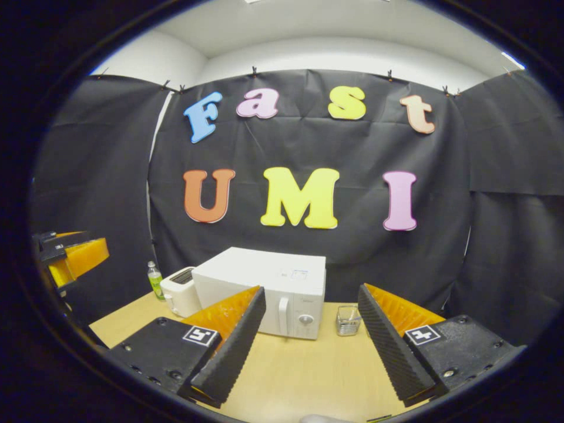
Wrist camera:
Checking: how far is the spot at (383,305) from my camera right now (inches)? 3.8
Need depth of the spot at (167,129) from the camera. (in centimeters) 89.9
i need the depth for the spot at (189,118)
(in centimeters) 89.9
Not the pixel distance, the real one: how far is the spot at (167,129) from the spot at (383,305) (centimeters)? 129.8
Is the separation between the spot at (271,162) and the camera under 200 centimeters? yes
